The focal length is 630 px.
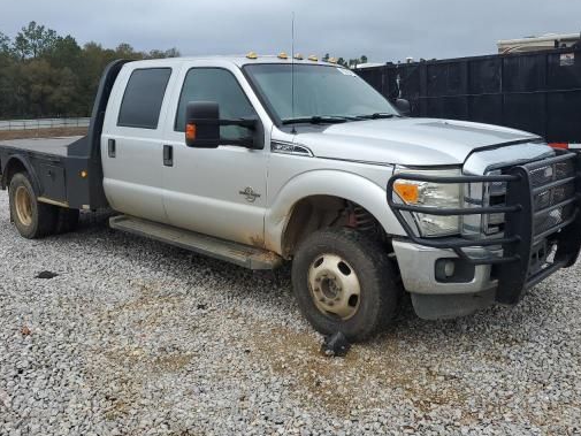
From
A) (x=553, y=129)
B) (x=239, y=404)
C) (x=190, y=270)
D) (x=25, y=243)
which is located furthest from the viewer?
(x=553, y=129)

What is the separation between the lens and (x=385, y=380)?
394 cm

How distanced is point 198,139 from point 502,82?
6.64 m

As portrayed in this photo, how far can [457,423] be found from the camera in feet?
11.3

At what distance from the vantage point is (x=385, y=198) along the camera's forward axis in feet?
12.9

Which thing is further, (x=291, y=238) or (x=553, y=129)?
(x=553, y=129)

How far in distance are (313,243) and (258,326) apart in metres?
0.86

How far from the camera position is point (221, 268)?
6.26 m

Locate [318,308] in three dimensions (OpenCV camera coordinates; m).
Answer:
(0.20, 0.66, 4.52)

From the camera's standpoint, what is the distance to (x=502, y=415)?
11.5 feet

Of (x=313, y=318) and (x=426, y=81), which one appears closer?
(x=313, y=318)

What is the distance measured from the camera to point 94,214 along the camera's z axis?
8.79 meters

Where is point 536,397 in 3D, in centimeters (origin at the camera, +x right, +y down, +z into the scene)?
(147, 107, 369)

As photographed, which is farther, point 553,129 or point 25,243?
point 553,129

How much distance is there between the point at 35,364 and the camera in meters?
4.22

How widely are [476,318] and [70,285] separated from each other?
3.62m

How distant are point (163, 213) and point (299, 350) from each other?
6.96ft

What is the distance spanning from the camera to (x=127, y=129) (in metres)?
6.11

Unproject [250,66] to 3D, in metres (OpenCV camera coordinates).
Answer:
(-0.33, -1.25, 5.20)

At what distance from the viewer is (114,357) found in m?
4.34

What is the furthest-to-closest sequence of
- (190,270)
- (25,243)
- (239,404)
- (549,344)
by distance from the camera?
(25,243), (190,270), (549,344), (239,404)

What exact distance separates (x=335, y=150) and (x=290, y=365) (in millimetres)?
1483

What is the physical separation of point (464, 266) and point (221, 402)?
171 centimetres
